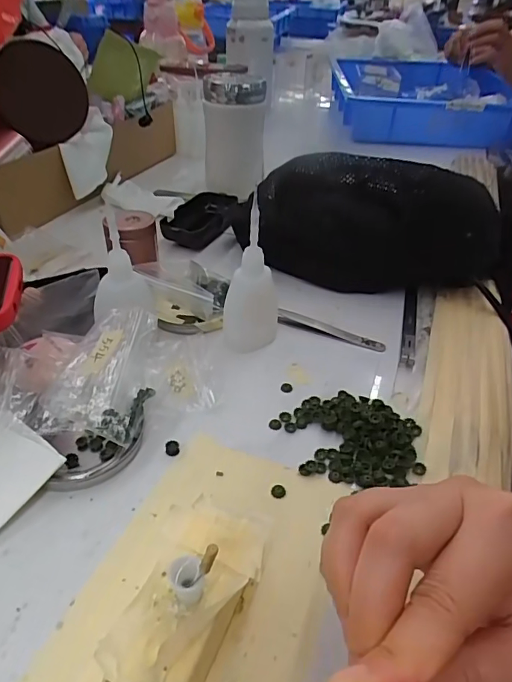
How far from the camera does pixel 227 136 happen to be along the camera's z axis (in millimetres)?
593

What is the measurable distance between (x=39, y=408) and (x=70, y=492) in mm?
54

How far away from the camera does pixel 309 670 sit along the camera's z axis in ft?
0.680

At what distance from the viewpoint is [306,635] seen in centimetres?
21.8

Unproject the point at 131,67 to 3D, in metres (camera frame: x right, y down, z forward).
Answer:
(-0.158, -0.348, 0.609)

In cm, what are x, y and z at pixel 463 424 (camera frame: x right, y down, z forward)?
(13.7, 5.5, 31.6)

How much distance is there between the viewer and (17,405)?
0.287 metres

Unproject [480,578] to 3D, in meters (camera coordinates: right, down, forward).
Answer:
(0.071, 0.075, 0.151)

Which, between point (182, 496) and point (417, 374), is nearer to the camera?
point (182, 496)

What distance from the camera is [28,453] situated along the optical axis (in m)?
0.273

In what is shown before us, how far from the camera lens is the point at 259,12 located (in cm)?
109.8

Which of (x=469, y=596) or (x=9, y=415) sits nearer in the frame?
(x=469, y=596)

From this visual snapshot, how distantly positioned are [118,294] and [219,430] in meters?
0.117

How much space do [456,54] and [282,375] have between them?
1066mm

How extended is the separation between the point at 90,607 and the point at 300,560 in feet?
0.338

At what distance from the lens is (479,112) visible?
81.3cm

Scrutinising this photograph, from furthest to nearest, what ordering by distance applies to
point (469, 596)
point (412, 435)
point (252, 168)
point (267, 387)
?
1. point (252, 168)
2. point (267, 387)
3. point (412, 435)
4. point (469, 596)

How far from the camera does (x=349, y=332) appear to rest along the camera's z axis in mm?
398

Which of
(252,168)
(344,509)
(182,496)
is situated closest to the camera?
(344,509)

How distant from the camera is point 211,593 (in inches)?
7.89

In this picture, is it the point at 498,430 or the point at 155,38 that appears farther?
the point at 155,38

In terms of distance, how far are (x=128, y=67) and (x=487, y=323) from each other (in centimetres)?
53.1

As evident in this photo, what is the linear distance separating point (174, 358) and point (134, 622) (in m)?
0.198
